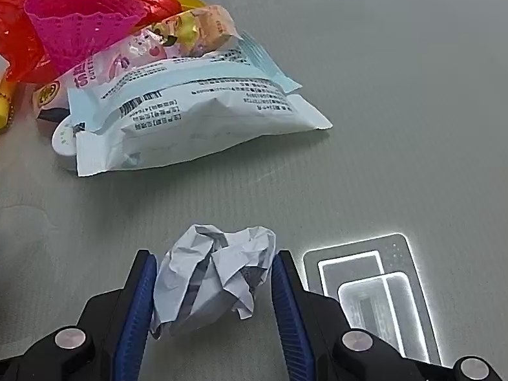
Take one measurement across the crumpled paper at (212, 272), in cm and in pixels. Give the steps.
Actual size: about 2.9 cm
Edges: (211, 322), (214, 225)
Size in pixels = sqrt((214 - 211)^2 + (322 - 225)^2) = 97 px
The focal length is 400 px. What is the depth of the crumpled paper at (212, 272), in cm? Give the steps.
Distance = focal length * actual size / size in pixels = 400 * 2.9 / 97 = 12.0 cm
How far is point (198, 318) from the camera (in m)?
0.108
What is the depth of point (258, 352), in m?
0.125
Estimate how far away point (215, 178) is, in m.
0.178
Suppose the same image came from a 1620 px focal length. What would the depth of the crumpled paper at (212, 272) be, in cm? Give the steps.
Distance = focal length * actual size / size in pixels = 1620 * 2.9 / 97 = 48.4 cm
